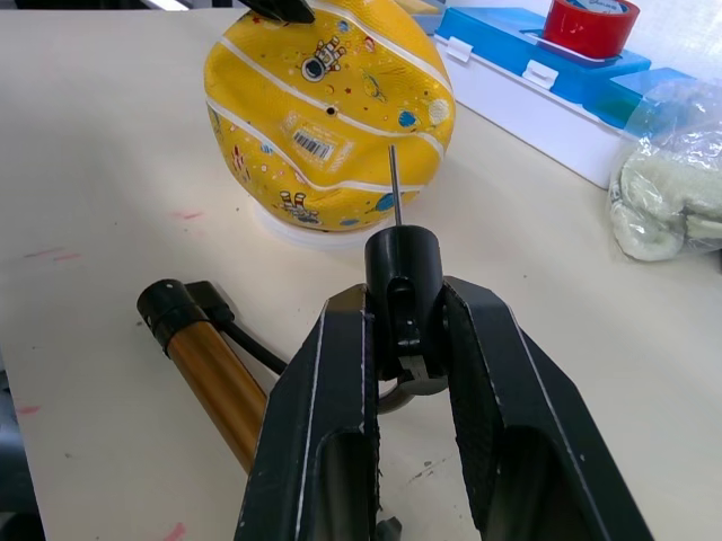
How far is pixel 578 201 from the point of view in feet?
1.47

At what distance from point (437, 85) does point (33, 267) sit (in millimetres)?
277

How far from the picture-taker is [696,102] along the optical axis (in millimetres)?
373

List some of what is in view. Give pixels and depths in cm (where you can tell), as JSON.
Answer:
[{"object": "ball", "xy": [327, 113], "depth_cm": 30.8}, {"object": "needle", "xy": [394, 186]}]

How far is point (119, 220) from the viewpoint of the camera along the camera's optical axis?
0.32 m

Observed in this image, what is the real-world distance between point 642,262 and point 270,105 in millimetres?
338

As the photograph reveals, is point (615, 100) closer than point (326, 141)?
No

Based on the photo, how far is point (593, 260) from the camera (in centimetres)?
37.6

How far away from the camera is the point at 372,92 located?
0.983 ft

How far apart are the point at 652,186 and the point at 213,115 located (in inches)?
14.25

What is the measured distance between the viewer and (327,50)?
0.30 meters

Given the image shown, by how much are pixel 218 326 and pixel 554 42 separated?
50.6cm

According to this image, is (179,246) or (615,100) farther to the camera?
(615,100)

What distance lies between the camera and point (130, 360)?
0.24m

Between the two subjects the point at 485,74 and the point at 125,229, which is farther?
the point at 485,74

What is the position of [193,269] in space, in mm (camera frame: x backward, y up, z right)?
(-294, -2, -111)

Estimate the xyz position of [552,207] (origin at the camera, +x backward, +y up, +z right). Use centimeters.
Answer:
(-42.9, 5.8, 18.6)

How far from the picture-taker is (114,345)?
0.804ft
